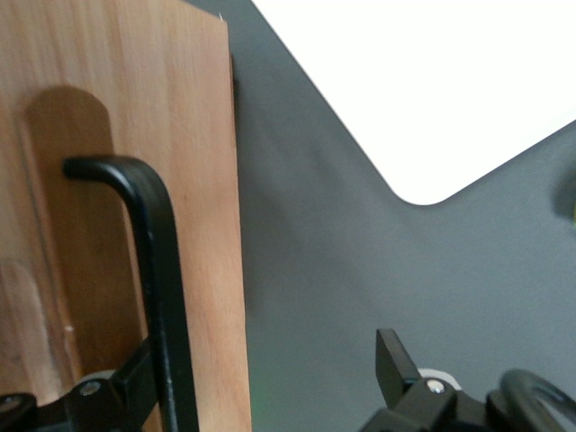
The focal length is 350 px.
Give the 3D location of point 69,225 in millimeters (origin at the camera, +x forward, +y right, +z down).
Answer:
(115, -75, 3)

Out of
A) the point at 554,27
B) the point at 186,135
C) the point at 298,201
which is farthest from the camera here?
the point at 298,201

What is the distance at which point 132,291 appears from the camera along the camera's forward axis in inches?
5.64

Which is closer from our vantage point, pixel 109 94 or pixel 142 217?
pixel 142 217

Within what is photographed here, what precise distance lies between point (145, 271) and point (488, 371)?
381 millimetres

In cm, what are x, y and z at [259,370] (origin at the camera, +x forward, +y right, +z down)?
(47.8, -4.5, 21.3)

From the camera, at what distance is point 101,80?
0.12 m

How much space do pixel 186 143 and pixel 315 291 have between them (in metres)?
0.28

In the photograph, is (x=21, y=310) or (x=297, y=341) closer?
(x=21, y=310)

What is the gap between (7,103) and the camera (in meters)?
0.10

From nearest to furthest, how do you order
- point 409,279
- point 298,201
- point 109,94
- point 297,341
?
point 109,94, point 409,279, point 298,201, point 297,341

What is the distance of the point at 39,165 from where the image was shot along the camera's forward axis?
10.5 centimetres

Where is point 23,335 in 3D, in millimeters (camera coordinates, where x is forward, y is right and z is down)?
(110, -86, 38)

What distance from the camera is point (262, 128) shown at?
38.3 cm

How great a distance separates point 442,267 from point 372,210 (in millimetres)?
90

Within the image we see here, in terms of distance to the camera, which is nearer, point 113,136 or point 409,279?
point 113,136

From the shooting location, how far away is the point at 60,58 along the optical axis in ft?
0.35

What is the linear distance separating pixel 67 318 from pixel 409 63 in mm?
315

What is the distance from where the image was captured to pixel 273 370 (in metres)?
0.47

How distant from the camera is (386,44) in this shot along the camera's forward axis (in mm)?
312

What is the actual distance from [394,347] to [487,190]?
250mm

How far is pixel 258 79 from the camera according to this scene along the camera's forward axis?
37.0 centimetres

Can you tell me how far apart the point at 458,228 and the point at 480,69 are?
0.465 ft
